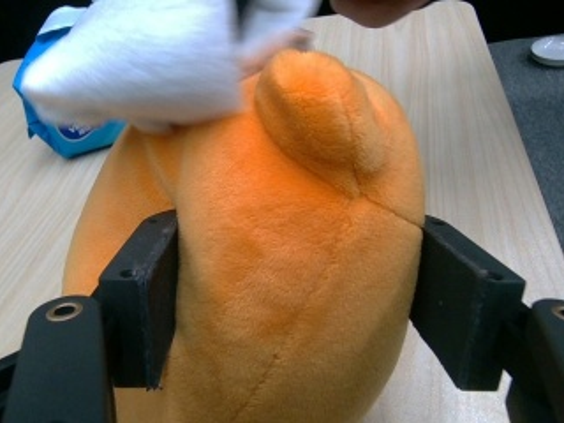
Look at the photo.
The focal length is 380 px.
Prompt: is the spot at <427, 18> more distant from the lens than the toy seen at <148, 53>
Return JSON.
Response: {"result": true}

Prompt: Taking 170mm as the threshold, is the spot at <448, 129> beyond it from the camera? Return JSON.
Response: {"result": true}

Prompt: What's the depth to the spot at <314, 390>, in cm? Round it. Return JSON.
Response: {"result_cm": 7}

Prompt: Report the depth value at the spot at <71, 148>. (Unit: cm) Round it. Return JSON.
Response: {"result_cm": 29}

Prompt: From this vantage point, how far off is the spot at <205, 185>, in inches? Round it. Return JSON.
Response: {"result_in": 3}

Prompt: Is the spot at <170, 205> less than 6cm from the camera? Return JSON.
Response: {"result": false}

